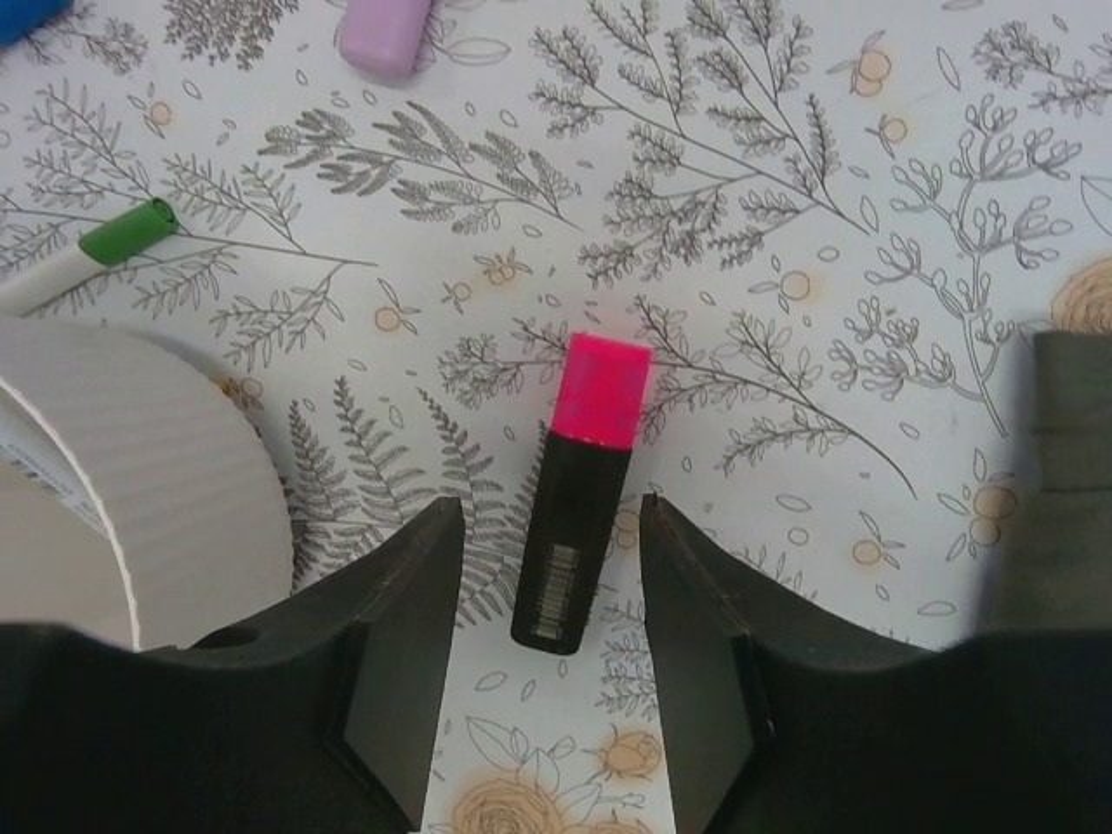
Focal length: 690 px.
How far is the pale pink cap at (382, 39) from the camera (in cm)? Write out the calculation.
Actual size: about 2.5 cm
Endpoints: (339, 39), (419, 39)
Size in pixels = 419 - 339 = 80 px
Depth = focal length * actual size / size in pixels = 690 * 2.5 / 80 = 21.6 cm
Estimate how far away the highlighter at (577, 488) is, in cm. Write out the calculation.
Actual size: about 10.4 cm
Endpoints: (539, 649), (614, 340)
Size in pixels = sqrt((614 - 539)^2 + (649 - 340)^2) = 318 px
Depth = focal length * actual size / size in pixels = 690 * 10.4 / 318 = 22.6 cm
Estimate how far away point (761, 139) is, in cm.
21.2
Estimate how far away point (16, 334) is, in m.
0.168
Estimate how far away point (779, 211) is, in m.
0.214
